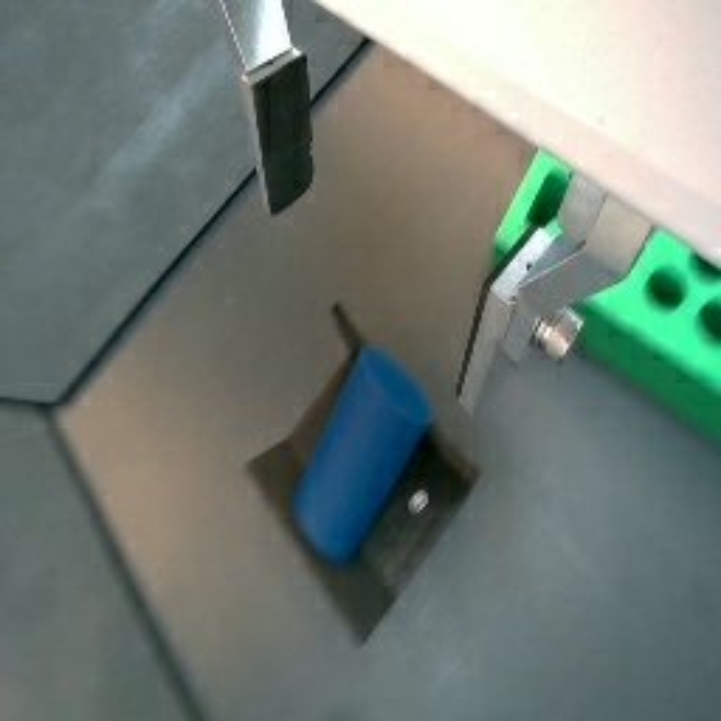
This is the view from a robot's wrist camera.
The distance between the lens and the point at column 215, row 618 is 32.6 centimetres.
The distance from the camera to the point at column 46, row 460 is 36.8 centimetres.
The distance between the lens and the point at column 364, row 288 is 36.8 centimetres.
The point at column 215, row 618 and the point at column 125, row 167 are 28.8 centimetres apart.
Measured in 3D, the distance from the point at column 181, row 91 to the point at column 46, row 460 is 26.3 centimetres.
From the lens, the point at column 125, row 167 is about 37.4 centimetres away.
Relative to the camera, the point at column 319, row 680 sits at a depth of 30.4 centimetres.
